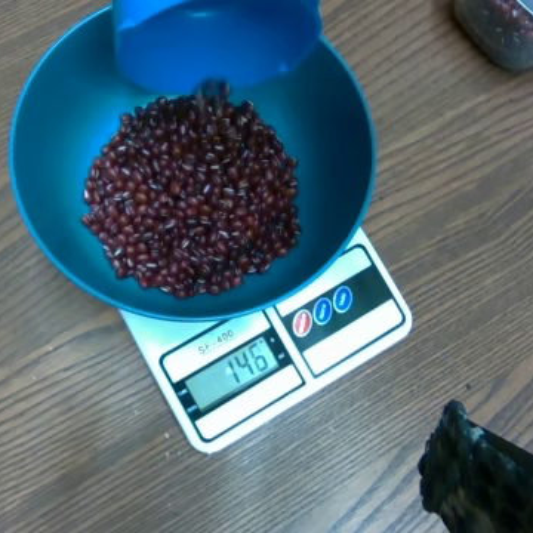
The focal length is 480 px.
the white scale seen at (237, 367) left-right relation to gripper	right
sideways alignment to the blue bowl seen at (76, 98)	left: 0.069 m
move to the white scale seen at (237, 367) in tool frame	right: 0.018 m, then down: 0.102 m, then forward: 0.154 m
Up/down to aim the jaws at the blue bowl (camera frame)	up
